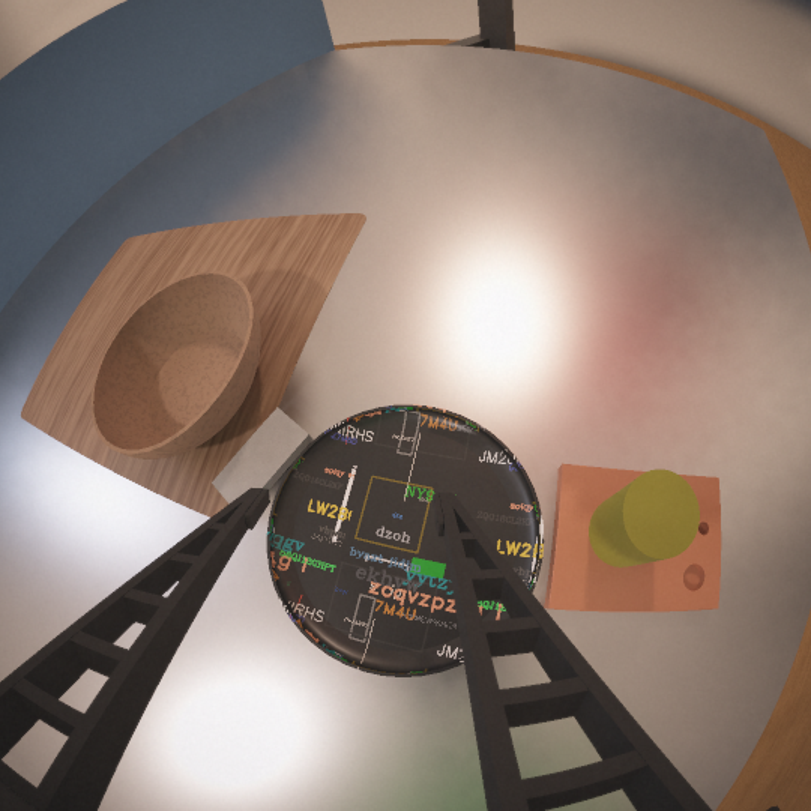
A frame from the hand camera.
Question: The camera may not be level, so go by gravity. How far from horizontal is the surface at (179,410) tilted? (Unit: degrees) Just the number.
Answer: 0

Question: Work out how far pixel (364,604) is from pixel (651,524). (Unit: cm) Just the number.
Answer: 13

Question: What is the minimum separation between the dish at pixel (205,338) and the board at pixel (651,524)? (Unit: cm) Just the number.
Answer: 17

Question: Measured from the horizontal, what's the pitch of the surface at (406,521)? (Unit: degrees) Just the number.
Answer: 0

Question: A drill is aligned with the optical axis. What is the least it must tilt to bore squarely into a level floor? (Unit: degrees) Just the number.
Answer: 28

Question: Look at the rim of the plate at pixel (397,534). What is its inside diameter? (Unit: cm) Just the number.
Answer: 13

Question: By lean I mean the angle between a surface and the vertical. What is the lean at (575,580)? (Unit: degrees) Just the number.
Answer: 90

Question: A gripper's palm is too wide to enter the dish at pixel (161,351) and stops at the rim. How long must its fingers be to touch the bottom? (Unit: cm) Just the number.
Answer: 4

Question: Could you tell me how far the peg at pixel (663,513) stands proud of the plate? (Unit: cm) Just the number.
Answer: 4

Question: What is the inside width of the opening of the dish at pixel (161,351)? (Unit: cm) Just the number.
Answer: 13

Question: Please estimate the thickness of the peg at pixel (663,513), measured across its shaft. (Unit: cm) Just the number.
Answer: 4

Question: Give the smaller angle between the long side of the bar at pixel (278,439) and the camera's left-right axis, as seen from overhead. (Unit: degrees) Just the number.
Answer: 51

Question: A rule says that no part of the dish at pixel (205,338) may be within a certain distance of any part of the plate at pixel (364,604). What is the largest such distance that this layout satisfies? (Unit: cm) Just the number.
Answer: 5

